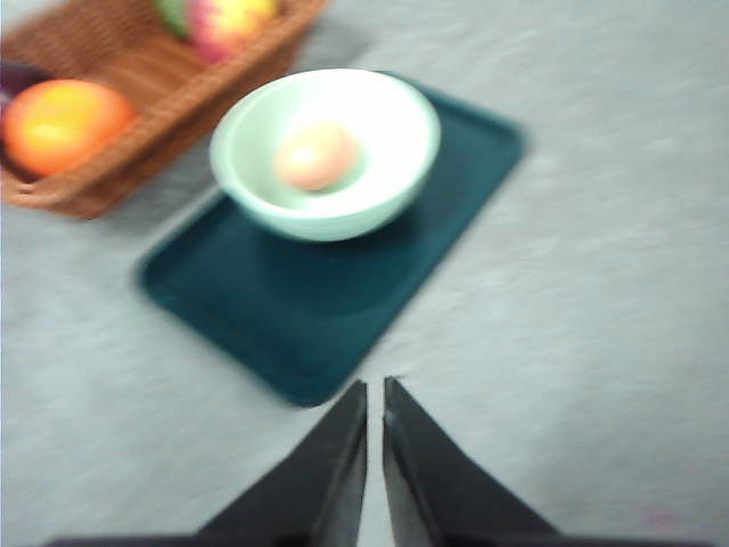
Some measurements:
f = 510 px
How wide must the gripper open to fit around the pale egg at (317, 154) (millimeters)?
About 53 mm

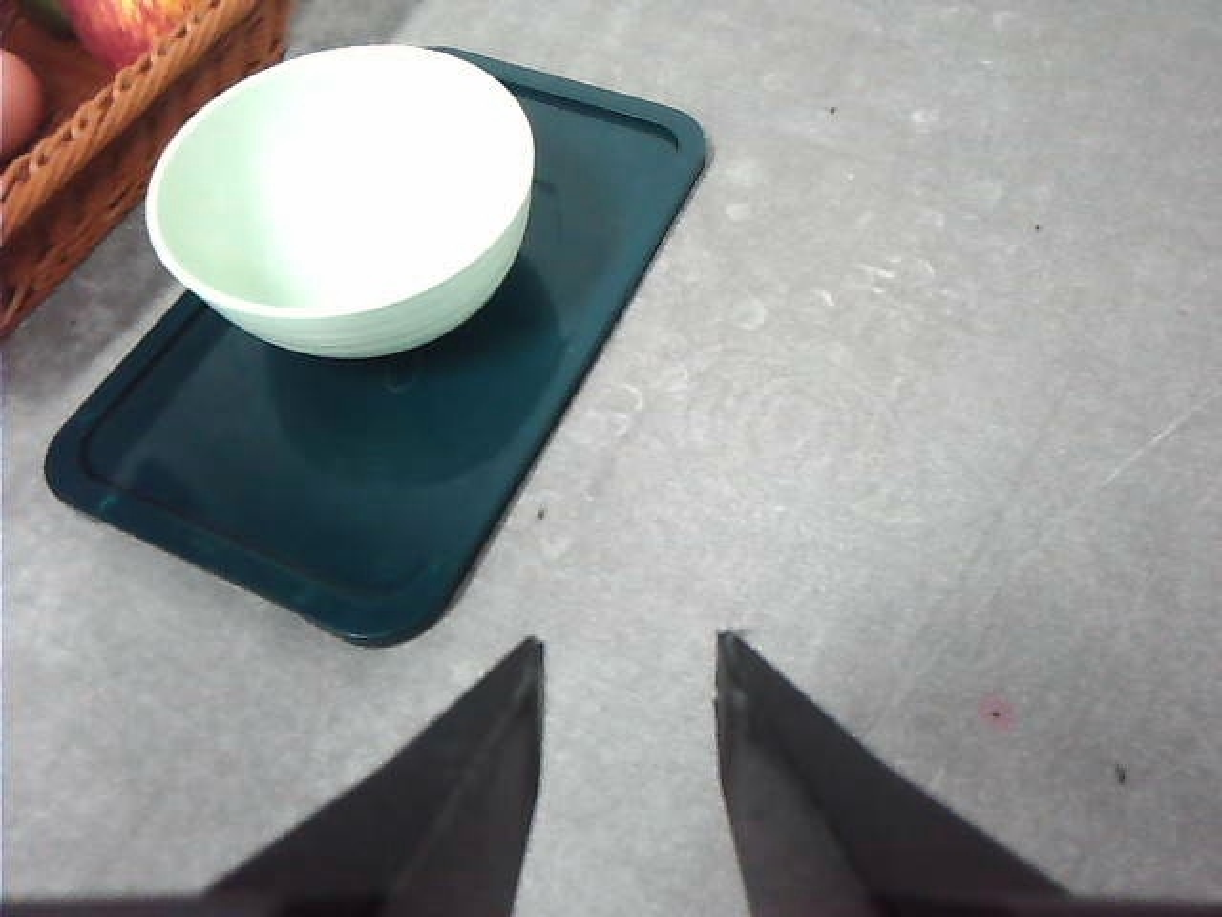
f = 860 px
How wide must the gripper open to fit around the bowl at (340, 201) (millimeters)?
About 130 mm

